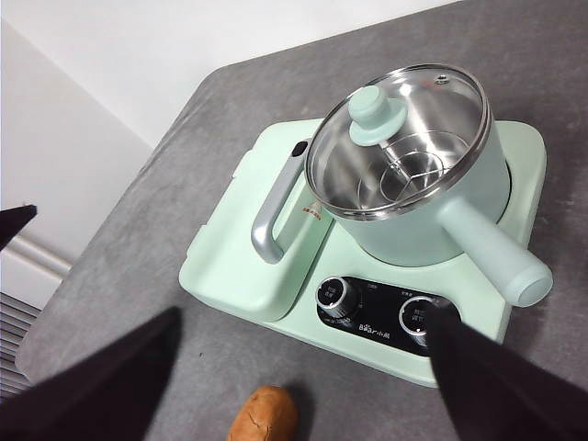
Camera-to-lid near <398, 141> range? No need to be exact.
=> 13 in
What depth does the camera see the surface at <385, 141> at? No need to be exact.
=> 13 in
how far apart the lid near <398, 141> and the surface at <359, 317>
No need to be exact.
=> 6 in
I'd like to know how much farther the surface at <39, 103> is than the surface at <474, 362> from where the camera is. No need to be exact.
=> 49 in
What is the distance between the camera and the surface at <390, 159>? No need to be exact.
=> 14 in
Depth of the surface at <521, 137> from the viewer? No need to be exact.
=> 15 in
Does the surface at <215, 270> or the surface at <359, 317> sit farther from the camera?
=> the surface at <215, 270>
